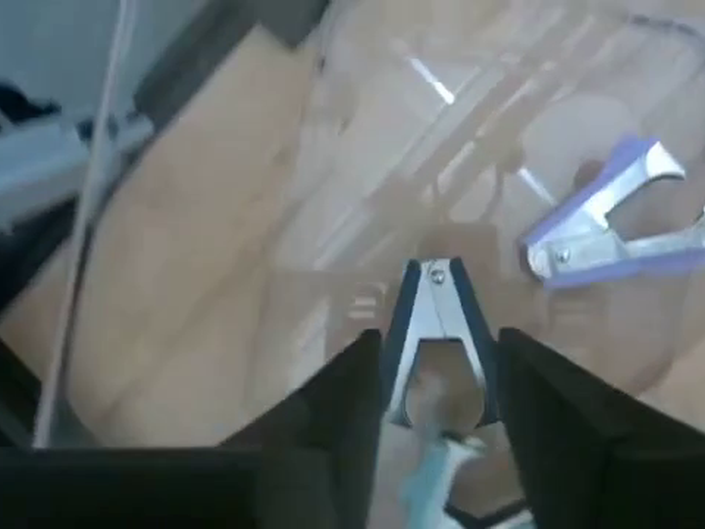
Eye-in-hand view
Operator: Side offset from my fingertips to the purple staple remover at (576,250)?
Options: 0.05m to the left | 0.05m to the right
Robot: 0.05m to the right
Operator: What is the remaining forward travel for the fingers to reach the purple staple remover at (576,250)?
Options: 0.05m | 0.02m | 0.03m | 0.08m
Robot: 0.05m
